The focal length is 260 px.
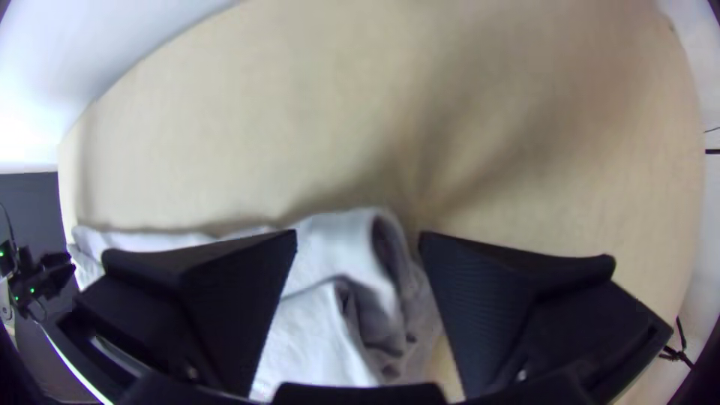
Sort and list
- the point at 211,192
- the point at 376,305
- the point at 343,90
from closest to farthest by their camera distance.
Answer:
1. the point at 376,305
2. the point at 343,90
3. the point at 211,192

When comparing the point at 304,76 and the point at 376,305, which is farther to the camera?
the point at 304,76

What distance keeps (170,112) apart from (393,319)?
22.0 centimetres

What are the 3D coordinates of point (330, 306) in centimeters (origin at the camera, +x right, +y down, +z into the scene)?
(-1.4, 6.5, 11.1)

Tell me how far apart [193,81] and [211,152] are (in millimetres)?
63

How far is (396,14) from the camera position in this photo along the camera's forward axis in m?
0.129

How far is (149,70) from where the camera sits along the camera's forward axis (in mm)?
180

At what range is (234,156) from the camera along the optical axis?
0.153 m

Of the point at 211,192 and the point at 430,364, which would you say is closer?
the point at 430,364

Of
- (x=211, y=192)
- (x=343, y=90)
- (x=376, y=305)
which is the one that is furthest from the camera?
(x=211, y=192)

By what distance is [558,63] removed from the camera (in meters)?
0.108

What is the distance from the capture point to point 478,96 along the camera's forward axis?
4.74 inches

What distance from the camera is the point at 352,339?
0.108 meters

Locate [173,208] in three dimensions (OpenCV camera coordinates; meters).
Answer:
(-0.152, 0.031, 0.170)

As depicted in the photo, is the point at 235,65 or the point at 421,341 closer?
the point at 421,341

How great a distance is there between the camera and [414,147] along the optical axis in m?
0.129

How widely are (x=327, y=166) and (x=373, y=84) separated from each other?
0.051m

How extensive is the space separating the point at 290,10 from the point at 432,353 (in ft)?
0.788

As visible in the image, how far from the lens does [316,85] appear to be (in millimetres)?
140

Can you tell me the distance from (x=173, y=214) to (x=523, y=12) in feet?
0.959

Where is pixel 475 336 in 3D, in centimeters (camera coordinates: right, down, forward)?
(3.9, 5.5, 6.6)

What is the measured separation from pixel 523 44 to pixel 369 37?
91mm

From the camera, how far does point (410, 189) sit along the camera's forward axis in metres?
0.130
